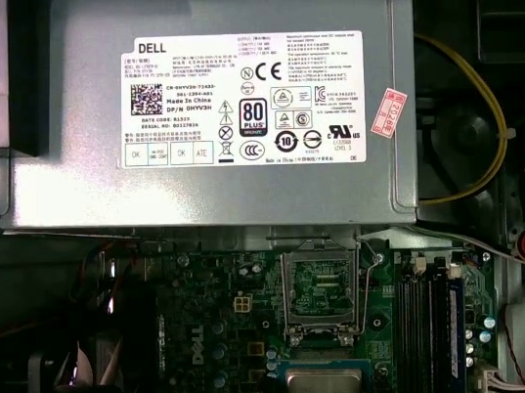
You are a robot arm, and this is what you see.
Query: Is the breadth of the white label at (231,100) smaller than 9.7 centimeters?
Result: yes
